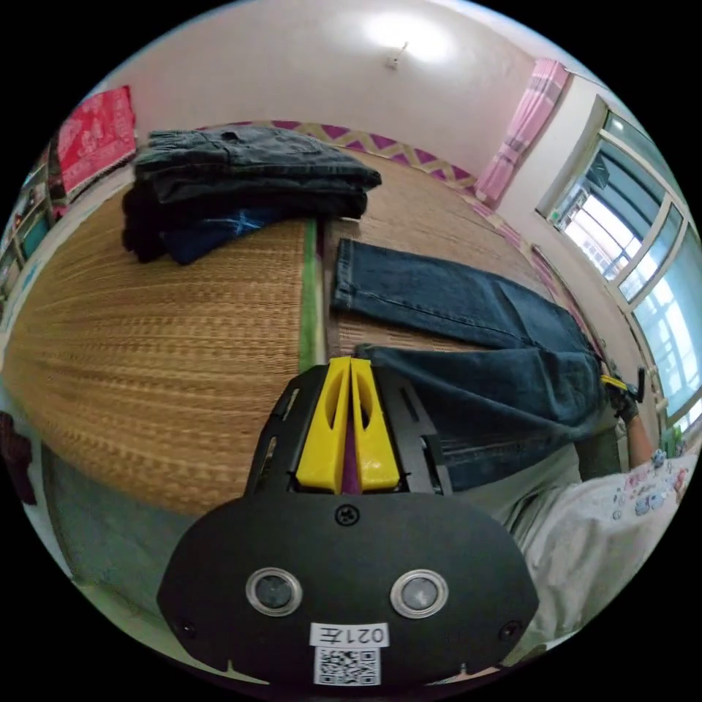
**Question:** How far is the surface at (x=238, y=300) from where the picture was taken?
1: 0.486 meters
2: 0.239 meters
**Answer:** 2: 0.239 meters

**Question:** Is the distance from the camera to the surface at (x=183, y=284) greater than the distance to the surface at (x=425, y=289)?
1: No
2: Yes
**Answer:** 1: No

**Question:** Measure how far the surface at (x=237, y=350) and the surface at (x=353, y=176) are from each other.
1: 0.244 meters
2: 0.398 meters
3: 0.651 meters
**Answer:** 2: 0.398 meters

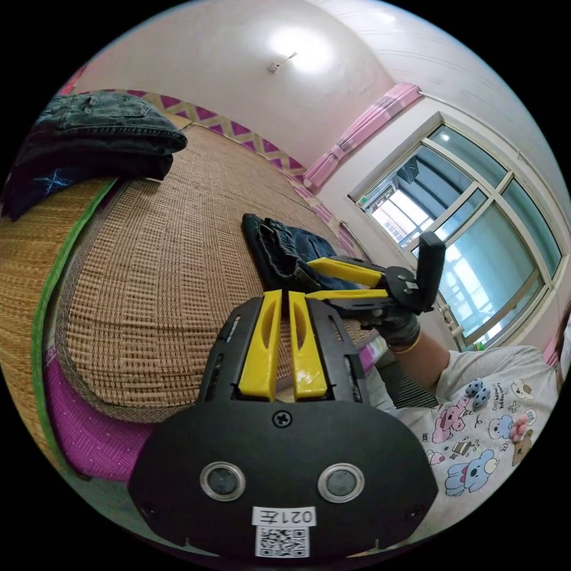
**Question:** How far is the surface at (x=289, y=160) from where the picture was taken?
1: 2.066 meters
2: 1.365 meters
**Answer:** 1: 2.066 meters

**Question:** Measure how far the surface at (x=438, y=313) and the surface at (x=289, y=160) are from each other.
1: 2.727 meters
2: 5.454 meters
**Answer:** 1: 2.727 meters

